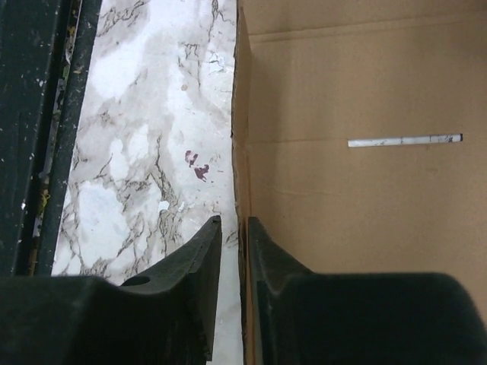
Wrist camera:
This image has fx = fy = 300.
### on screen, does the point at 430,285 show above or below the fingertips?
Below

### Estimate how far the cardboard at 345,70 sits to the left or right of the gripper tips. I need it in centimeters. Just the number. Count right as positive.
+6.4

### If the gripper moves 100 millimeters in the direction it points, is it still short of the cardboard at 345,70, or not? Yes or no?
No

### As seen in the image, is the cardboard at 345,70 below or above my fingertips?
Above

